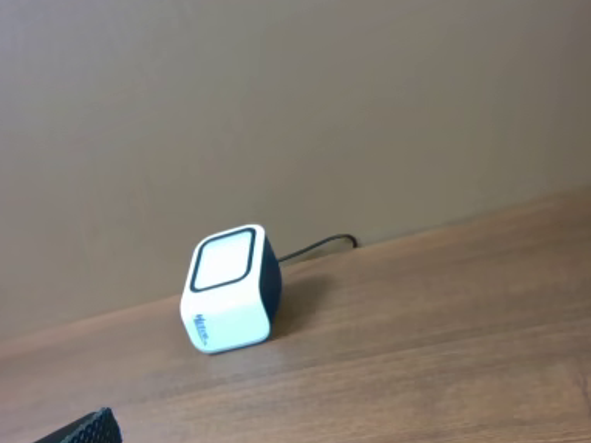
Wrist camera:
Laterally, the scanner lies away from the gripper tips by 13.1 centimetres to the left.
The fingertips would draw even with the scanner after a forward move of 36.6 centimetres.
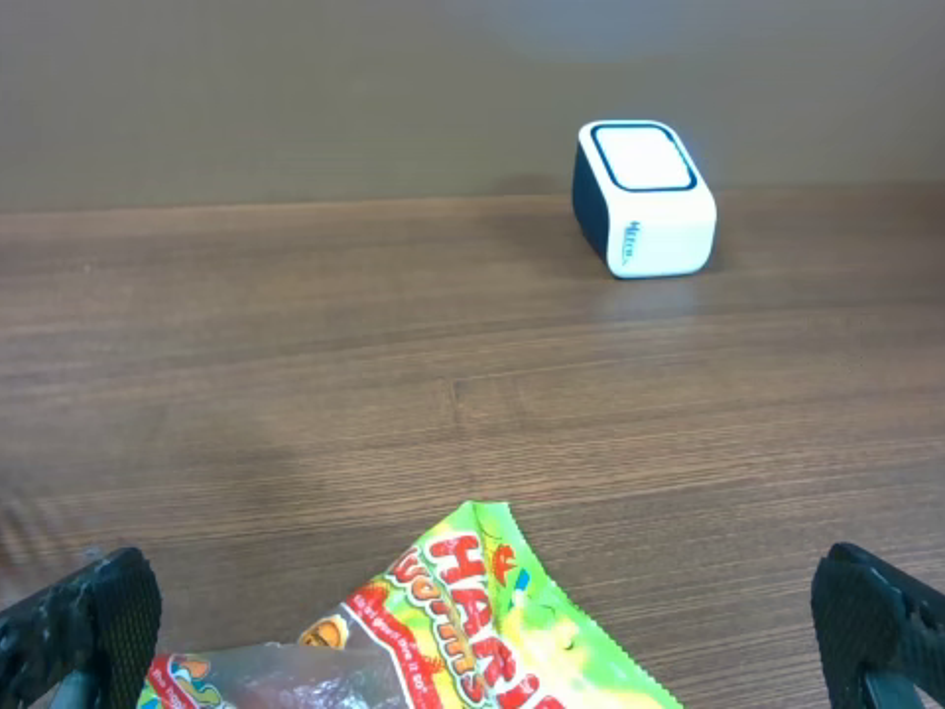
Laterally, the bag seen at column 508, row 593 lies away from the gripper tips by 0.8 centimetres to the right.
The fingertips would draw even with the bag seen at column 508, row 593 after a forward move of 11.0 centimetres.
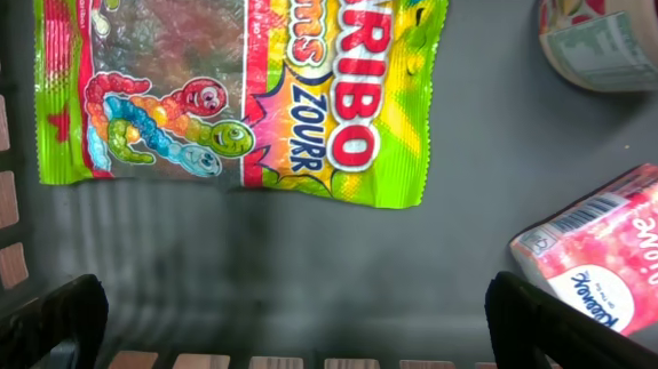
Laterally, the pink carton seen at column 602, row 266 lies away from the gripper tips by 12.9 centimetres to the right.
The fingertips would draw even with the pink carton seen at column 602, row 266 after a forward move of 5.0 centimetres.
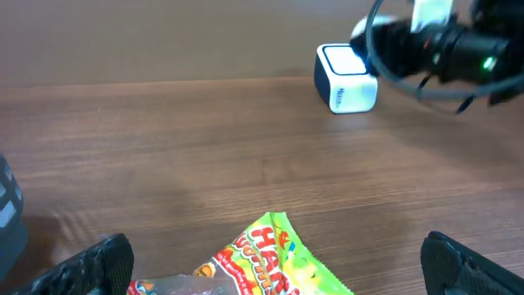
Laterally, the Haribo bag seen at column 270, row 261 lies away from the gripper tips by 0.6 centimetres to the left.
The fingertips would draw even with the scanner after a forward move of 41.1 centimetres.
